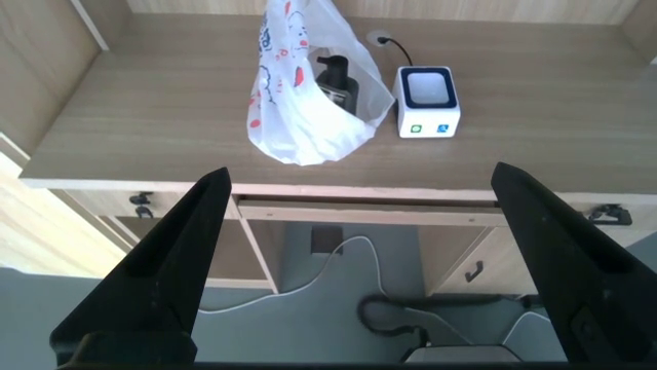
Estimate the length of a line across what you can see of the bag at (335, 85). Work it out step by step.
Actual size ≈ 21.3 cm
Opposite edges: (257, 75), (389, 92)
Apparent size = √((389 − 257)² + (92 − 75)²) = 133 px
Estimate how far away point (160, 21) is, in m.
0.749
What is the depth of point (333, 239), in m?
1.218
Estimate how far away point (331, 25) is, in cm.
60.1
